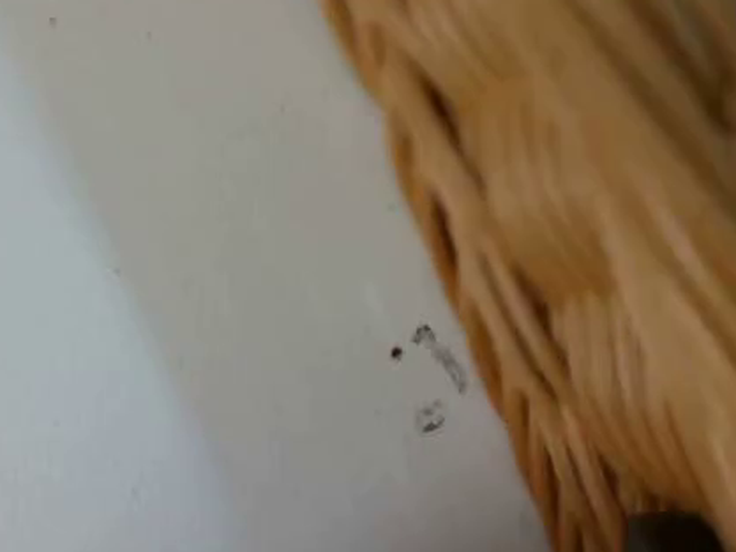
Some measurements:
Input: I'd like the distance from the camera to the point at (567,127). In centimeters, please.
Output: 11.4
Input: the depth at the point at (269,182) (centimeters)?
Output: 13.7
Input: How much distance separates the camera from the point at (708,478) (centimeters)?
Output: 10.1
Input: Estimate the camera's range to the point at (140,263). In centimeters, please.
Output: 12.8
Input: Where along the depth axis is the point at (657,235), counting from the camera (centimeters)?
Output: 10.8
Input: Work out how far the point at (290,39) is from the point at (657,235). In centimeters, please.
Output: 5.8
Input: Verify: the point at (290,39) has smaller depth from the camera than the point at (569,235). Reply YES or NO.
Output: NO.
